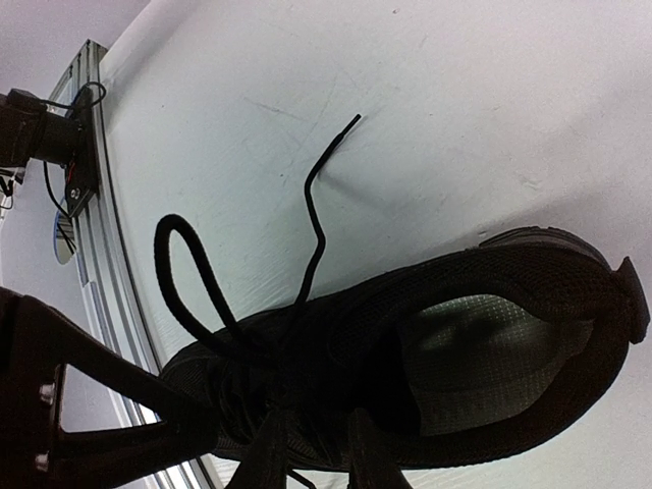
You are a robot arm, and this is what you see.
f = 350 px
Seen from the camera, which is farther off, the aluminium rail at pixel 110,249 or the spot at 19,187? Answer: The more distant is the spot at 19,187.
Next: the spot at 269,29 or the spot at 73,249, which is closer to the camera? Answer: Pretty sure it's the spot at 269,29.
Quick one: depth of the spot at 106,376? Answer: About 0.091 m.
